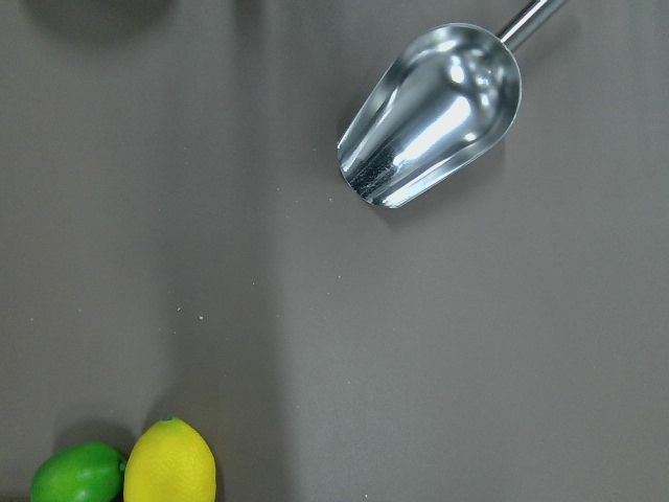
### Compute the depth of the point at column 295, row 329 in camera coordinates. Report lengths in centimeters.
39.3 cm

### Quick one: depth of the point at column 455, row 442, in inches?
15.4 in

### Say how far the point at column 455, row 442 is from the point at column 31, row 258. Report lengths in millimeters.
378 mm

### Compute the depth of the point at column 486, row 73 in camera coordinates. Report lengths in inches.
14.1 in

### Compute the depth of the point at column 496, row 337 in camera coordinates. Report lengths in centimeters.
38.9 cm

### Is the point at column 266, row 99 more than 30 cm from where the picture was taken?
yes

